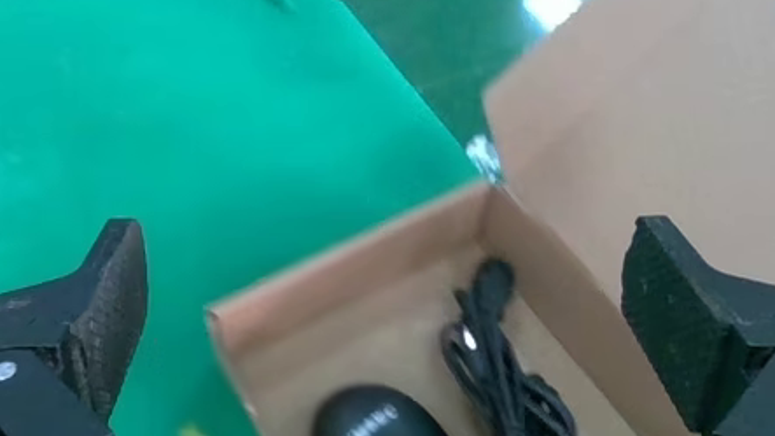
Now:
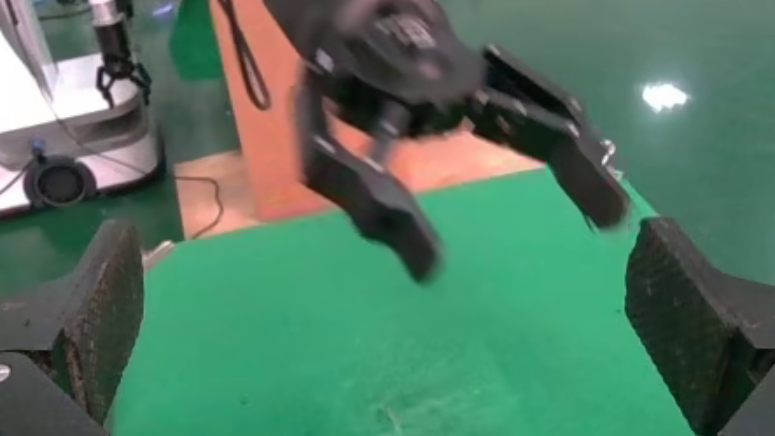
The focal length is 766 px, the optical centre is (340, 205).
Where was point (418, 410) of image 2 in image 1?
out of view
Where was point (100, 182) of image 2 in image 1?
out of view
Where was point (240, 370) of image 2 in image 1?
out of view
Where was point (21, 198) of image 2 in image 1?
out of view
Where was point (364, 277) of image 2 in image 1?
out of view
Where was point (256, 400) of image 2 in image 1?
out of view
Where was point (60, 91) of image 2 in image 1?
out of view
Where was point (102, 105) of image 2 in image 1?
out of view
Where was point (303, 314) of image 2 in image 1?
out of view
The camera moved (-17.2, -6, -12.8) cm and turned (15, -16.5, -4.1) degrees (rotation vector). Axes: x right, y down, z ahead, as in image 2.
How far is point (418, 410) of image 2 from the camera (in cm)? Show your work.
Match in image 1: out of view, so can't triangulate
Estimated depth ≈ 61.1 cm
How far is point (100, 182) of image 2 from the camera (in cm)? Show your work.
Match in image 1: out of view, so can't triangulate
Estimated depth ≈ 192.2 cm
